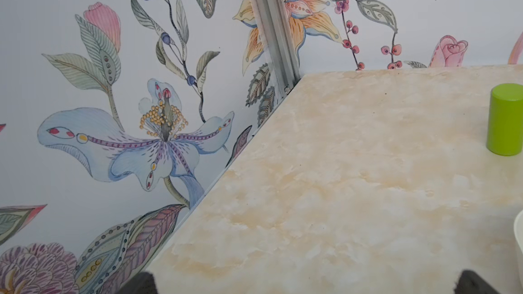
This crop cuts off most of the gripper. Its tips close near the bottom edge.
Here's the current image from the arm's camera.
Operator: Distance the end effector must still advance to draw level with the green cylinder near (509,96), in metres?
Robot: 0.178
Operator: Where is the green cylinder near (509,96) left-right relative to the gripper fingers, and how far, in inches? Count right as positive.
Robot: +6.8
